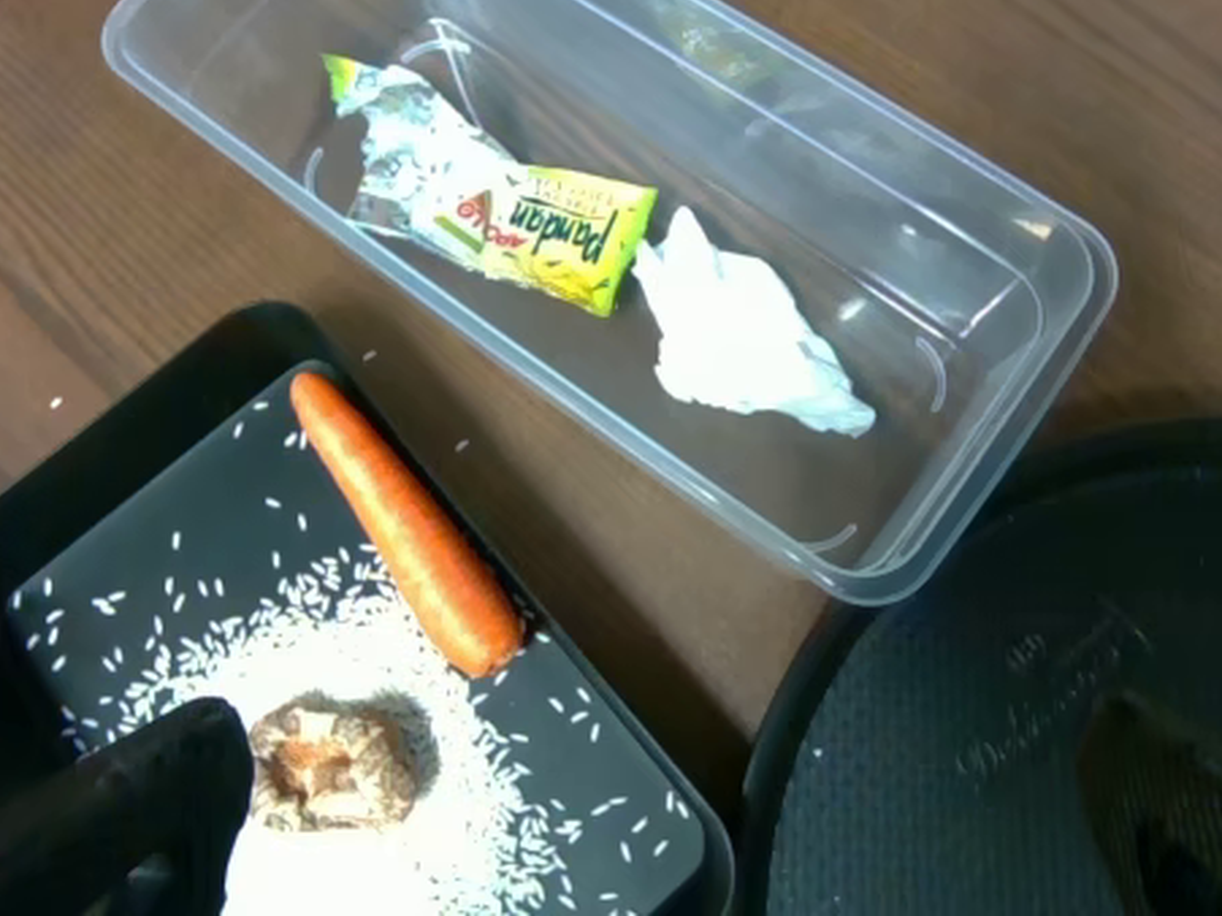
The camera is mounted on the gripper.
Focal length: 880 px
Seen in the photo, is the orange carrot positioned left or right of the white tissue?
Left
To be placed on the white tissue, does the orange carrot have to go down or up in the frame?
Up
which direction does the yellow-green wrapper need to be dragged to reach the white tissue, right or left?
Right
Relative to where the orange carrot is in the frame, is the yellow-green wrapper up or down?
Up
Is the width of the orange carrot too great for fingers that open to 1 centimetre? Yes or no?
Yes
